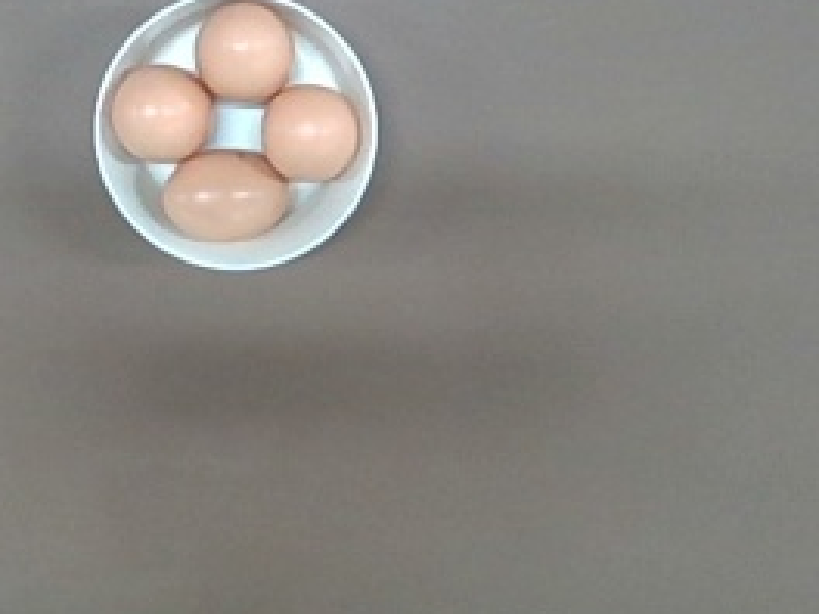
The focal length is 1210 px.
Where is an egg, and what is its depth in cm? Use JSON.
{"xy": [228, 196], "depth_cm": 51.5}
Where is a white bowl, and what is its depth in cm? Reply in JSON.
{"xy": [165, 41], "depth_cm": 52.7}
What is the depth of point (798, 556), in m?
0.58
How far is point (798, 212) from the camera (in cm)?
55.0
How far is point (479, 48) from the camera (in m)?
0.54
